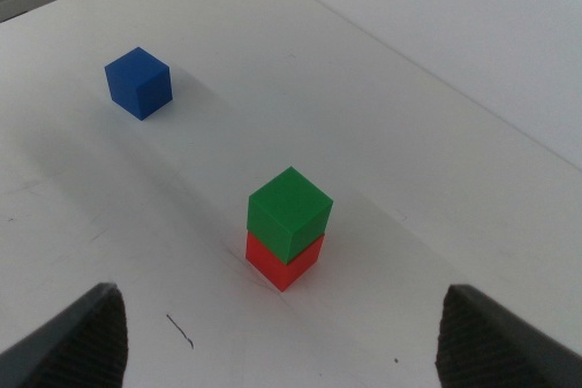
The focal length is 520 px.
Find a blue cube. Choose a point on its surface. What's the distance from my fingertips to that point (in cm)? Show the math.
Where the fingertips would meet: pixel (287, 318), depth ≈ 11.9 cm
Blue cube: pixel (138, 82), depth ≈ 56.2 cm
Ahead = object depth − fingertip depth = 56.2 − 11.9 = 44.3 cm
Right of the fingertips ≈ -13.5 cm
Down from the fingertips ≈ -13.6 cm
Distance = √(ahead² + right² + down²) = √(44.3² + (-13.5)² + (-13.6)²) = 48.3 cm
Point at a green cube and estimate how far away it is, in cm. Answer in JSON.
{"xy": [289, 211], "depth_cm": 41.3}
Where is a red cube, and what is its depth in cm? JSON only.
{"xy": [285, 264], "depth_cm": 44.6}
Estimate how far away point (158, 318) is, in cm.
46.6
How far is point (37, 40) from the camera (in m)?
0.66
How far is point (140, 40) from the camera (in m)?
0.67
